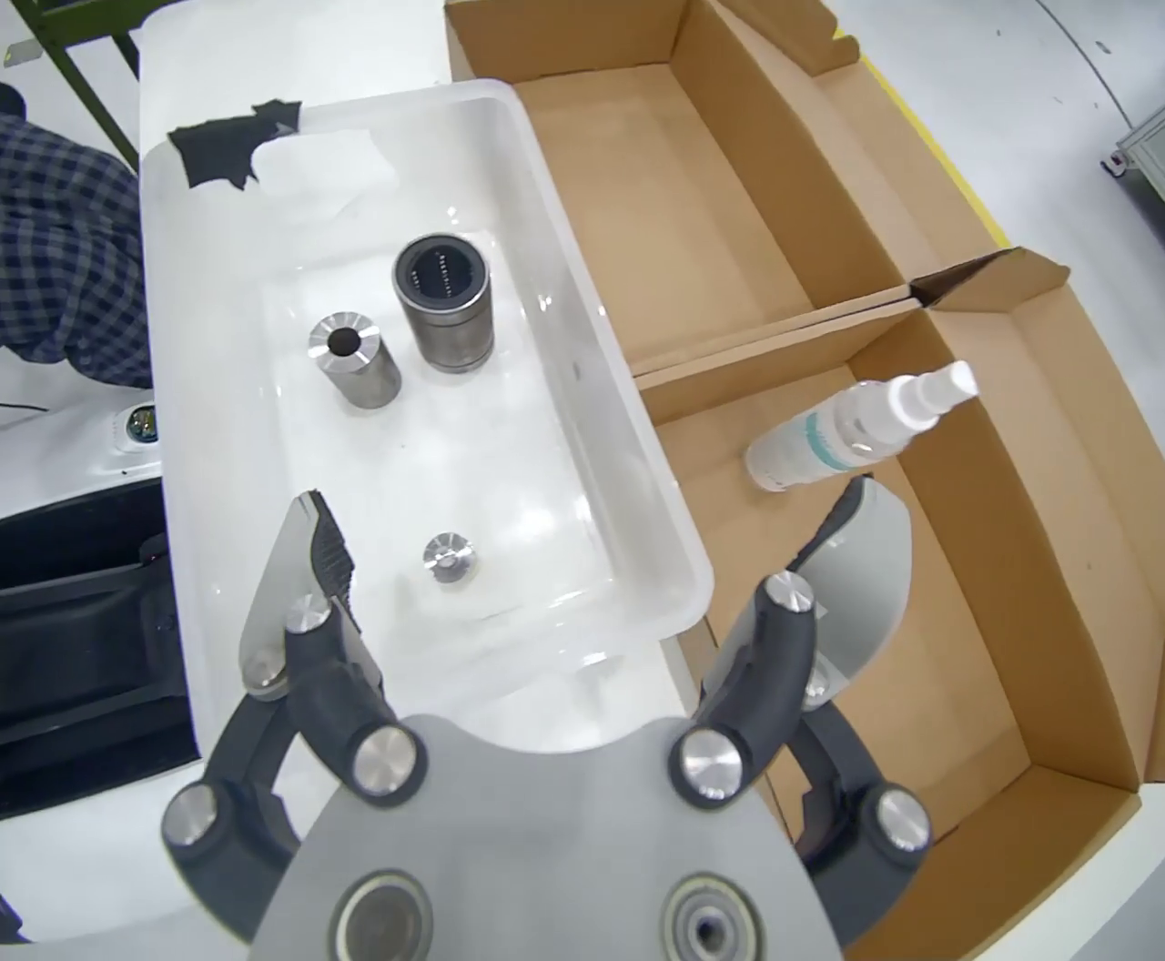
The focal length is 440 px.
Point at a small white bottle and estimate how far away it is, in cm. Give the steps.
Pixel: (863, 425)
Edges: (845, 390), (879, 460)
Span in pixels = sqrt((879 - 845)^2 + (460 - 390)^2) = 78 px
Actual span: about 3.6 cm
Distance = focal length * actual span / span in pixels = 440 * 3.6 / 78 = 20.3 cm
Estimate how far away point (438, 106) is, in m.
0.22
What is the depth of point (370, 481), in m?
0.26
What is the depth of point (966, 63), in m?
1.60
